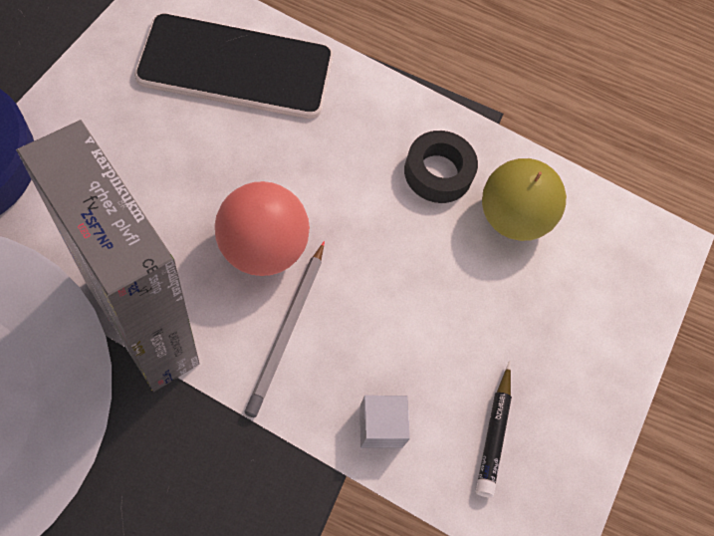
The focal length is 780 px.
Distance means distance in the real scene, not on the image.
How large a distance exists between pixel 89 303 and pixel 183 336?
0.09 meters

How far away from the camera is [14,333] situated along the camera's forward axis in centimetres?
53.5

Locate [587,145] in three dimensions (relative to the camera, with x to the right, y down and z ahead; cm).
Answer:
(45.7, -24.2, 154.9)

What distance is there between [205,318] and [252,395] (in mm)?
68

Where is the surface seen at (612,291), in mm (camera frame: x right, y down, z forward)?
(198, 18, 603)

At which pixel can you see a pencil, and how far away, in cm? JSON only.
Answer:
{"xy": [284, 334], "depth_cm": 55.1}

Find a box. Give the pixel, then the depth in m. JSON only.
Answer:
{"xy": [115, 250], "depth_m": 0.383}

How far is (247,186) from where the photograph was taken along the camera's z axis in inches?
21.22

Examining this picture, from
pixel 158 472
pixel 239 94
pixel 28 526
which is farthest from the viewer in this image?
pixel 239 94

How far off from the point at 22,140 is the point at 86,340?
0.16m

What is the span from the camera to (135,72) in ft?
2.06

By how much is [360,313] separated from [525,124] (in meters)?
1.08

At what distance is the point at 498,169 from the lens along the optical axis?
58.6 cm

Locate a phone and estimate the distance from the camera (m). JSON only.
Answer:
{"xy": [235, 66], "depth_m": 0.641}

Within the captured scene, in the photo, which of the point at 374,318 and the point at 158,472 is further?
the point at 374,318

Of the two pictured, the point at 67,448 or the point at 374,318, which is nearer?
the point at 67,448

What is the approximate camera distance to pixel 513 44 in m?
1.64

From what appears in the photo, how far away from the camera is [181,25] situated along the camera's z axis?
2.137ft

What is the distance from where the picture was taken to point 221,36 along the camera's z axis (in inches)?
25.64

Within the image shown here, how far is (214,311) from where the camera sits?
561 millimetres
